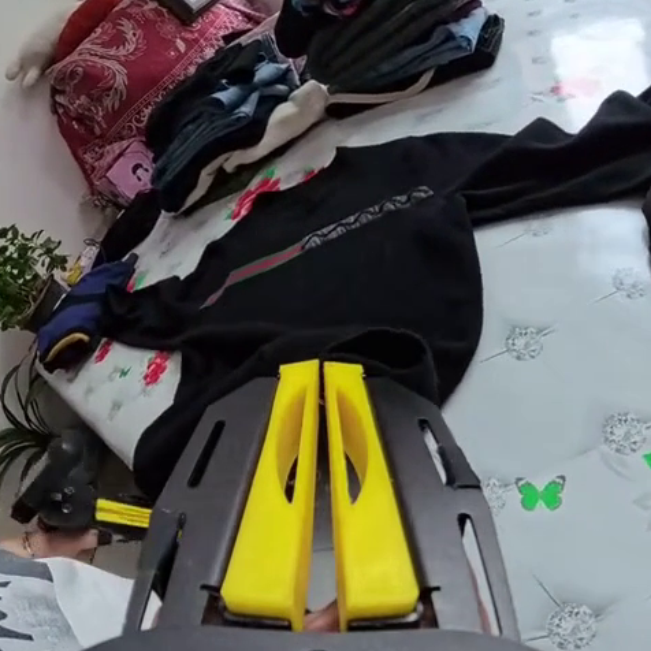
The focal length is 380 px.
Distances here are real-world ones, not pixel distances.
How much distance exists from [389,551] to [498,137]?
22.80 inches

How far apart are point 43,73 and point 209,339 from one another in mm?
1856

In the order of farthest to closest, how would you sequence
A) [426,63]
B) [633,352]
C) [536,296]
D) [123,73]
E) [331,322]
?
[123,73] → [426,63] → [331,322] → [536,296] → [633,352]

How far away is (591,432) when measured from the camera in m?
0.263

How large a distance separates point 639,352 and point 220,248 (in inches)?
27.66

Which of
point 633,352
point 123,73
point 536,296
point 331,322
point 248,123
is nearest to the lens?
point 633,352

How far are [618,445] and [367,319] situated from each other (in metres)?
0.292

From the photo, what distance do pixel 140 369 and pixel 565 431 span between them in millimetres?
752

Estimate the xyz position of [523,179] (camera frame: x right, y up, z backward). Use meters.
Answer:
(0.240, 0.182, -0.421)

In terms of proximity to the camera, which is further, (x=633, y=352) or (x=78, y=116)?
(x=78, y=116)

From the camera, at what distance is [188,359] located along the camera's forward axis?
1.981 ft

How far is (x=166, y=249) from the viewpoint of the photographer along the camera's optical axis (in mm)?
1028

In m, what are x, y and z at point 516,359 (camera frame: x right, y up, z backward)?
(0.178, -0.027, -0.333)

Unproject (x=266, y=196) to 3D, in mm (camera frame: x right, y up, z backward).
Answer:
(-118, 265, -758)

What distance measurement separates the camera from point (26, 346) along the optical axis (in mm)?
1424

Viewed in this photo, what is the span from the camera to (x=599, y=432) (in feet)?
0.849

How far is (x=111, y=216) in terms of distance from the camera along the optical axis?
1.655 metres

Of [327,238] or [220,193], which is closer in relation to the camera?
[327,238]

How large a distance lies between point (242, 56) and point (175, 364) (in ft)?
2.499

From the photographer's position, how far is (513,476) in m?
0.279

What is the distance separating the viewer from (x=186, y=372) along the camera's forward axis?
0.596 meters

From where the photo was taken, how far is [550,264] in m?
0.360

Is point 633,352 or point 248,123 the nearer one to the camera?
point 633,352
